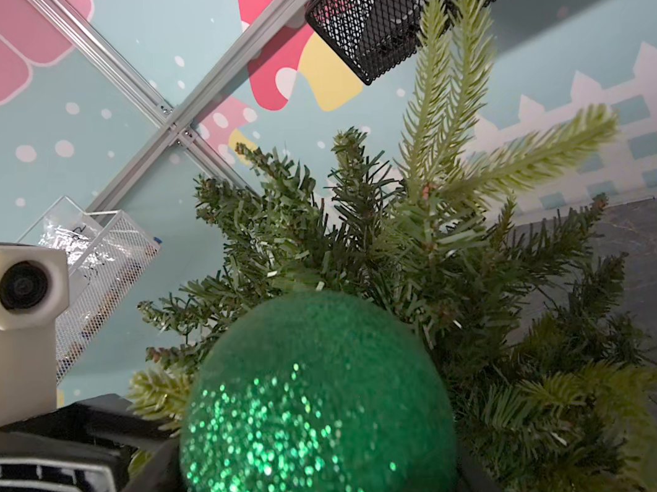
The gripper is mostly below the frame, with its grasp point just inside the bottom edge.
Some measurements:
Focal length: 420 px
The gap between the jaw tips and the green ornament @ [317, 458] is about 2.9 cm.
